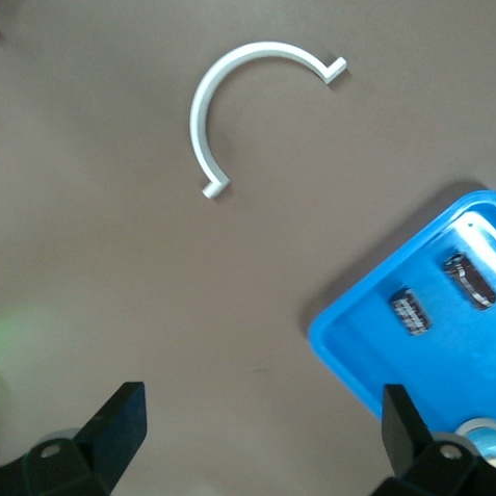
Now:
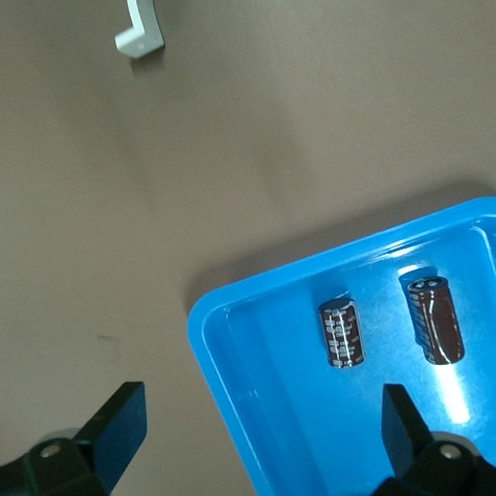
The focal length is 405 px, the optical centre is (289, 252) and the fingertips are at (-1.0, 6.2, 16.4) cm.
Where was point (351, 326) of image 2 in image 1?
[415, 306]
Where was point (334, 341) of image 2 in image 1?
[407, 319]
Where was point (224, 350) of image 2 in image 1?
[340, 352]
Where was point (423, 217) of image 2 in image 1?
[437, 218]
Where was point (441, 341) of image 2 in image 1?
[478, 293]
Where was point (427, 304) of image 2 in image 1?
[458, 273]
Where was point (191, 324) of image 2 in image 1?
[312, 343]
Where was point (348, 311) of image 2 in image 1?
[408, 297]
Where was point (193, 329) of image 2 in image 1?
[315, 345]
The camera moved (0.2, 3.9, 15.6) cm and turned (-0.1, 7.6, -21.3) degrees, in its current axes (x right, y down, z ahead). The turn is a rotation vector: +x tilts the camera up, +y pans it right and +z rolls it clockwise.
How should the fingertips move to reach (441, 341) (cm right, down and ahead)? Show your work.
In image 1: (478, 293)
Lens distortion: small
Without the rotation = (478, 293) rotated by (0.1, -7.6, 21.3) degrees = (391, 344)
Shift in x = 391 - 441 = -50 px
Pixels from centre = 391 - 289 = 102 px
Depth = (focal length * move right - pixels from centre * move ahead) / shift = (405 * 0.2 - 102 * 15.6) / (-50) = (81 - 1591.2) / (-50) = -1510.2 / (-50) = 30.2 cm
Right of the camera = (x - centre x) * depth / focal length = (441 - 289) * 30.2 / 405 = 11.3 cm
Down from the camera = (y - centre y) * depth / focal length = (341 - 252) * 30.2 / 405 = 6.6 cm
From the fingertips = (right, down, depth) - fingertips = (11.3, 6.6, 30.2) - (-1.0, 6.2, 16.4) = (12.3, 0.4, 13.8) cm
Would closing now pinch that exact spot? no
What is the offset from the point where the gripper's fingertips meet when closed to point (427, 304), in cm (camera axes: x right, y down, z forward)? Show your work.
In image 1: (458, 273)
Lens distortion: small
Without the rotation = (458, 273) rotated by (0.1, -7.6, 21.3) degrees = (381, 319)
Shift in x = 381 - 427 = -46 px
Pixels from centre = 381 - 289 = 92 px
Depth = (focal length * move right - pixels from centre * move ahead) / shift = (405 * 0.2 - 92 * 15.6) / (-46) = (81 - 1435.2) / (-46) = -1354.2 / (-46) = 29.4 cm
Right of the camera = (x - centre x) * depth / focal length = (427 - 289) * 29.4 / 405 = 10.0 cm
Down from the camera = (y - centre y) * depth / focal length = (304 - 252) * 29.4 / 405 = 3.8 cm
From the fingertips = (right, down, depth) - fingertips = (10.0, 3.8, 29.4) - (-1.0, 6.2, 16.4) = (11.0, -2.4, 13.0) cm
Would closing now pinch that exact spot? no
